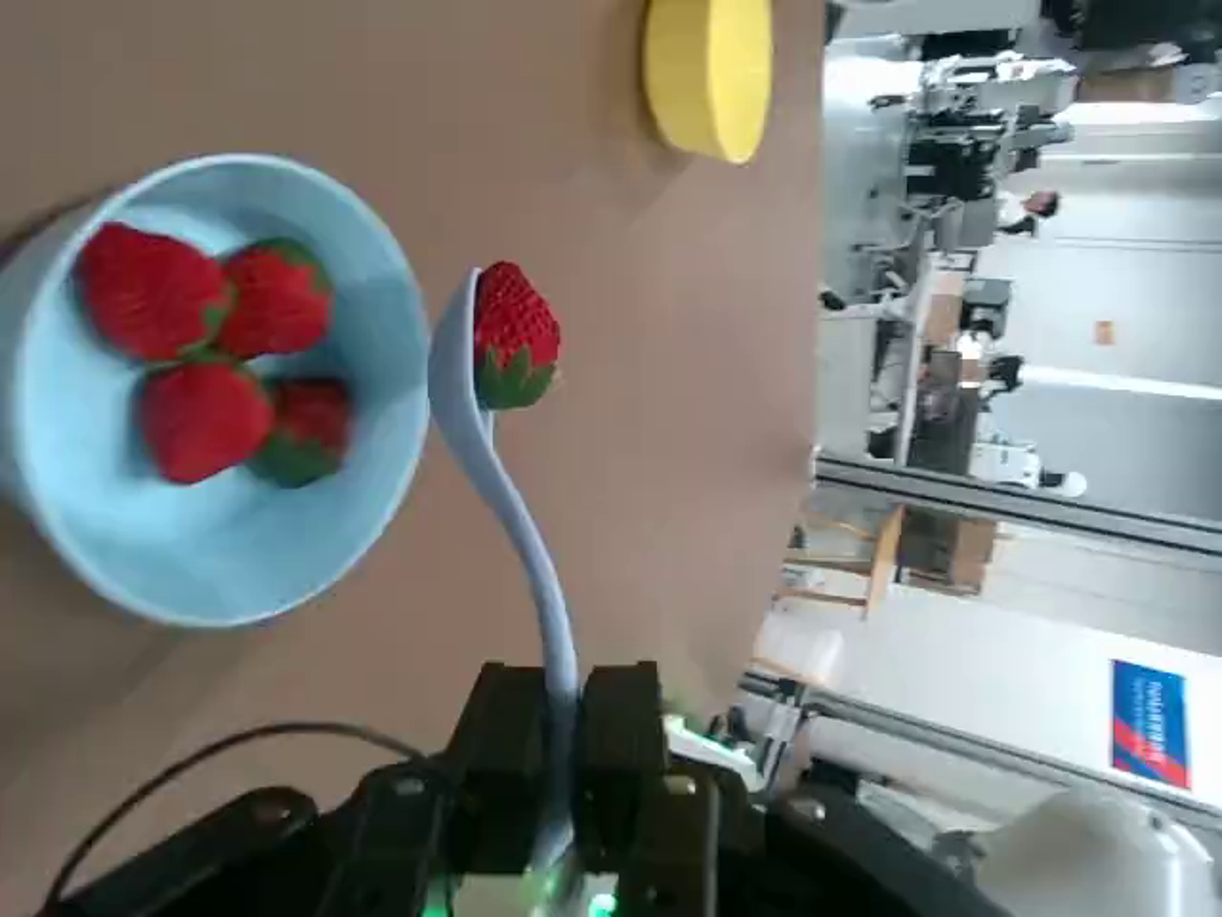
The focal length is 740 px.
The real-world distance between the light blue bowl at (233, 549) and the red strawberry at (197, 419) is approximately 4 centimetres.
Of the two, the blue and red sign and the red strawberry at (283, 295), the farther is the blue and red sign.
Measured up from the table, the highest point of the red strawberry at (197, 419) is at 4 centimetres.
